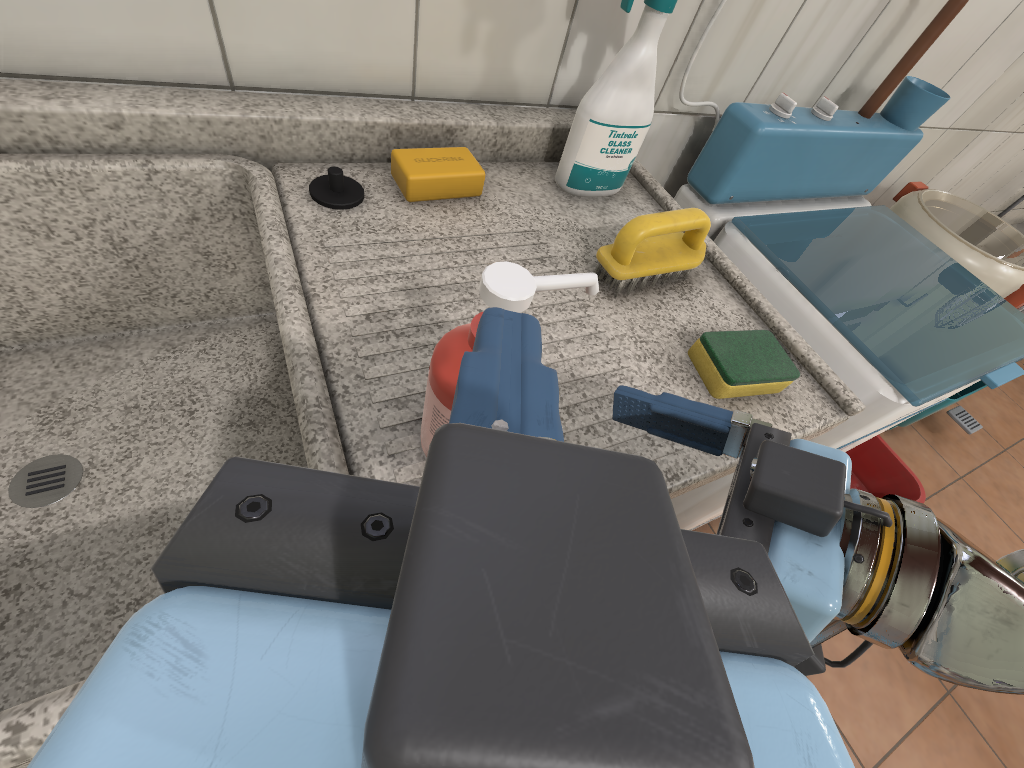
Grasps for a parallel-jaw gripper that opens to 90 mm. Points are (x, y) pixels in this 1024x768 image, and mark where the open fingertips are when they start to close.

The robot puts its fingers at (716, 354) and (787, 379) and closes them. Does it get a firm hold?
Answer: No

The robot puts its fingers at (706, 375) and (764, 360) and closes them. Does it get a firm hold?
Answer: No

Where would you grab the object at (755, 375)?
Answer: [[689, 341], [751, 402]]

